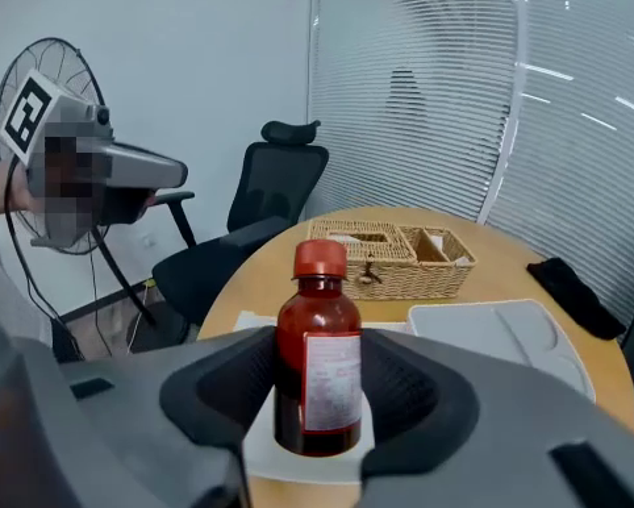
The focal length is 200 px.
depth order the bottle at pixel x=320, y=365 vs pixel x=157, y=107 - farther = Pixel x=157, y=107
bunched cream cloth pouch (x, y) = Not in view
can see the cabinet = False
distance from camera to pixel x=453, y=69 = 43.1 centimetres
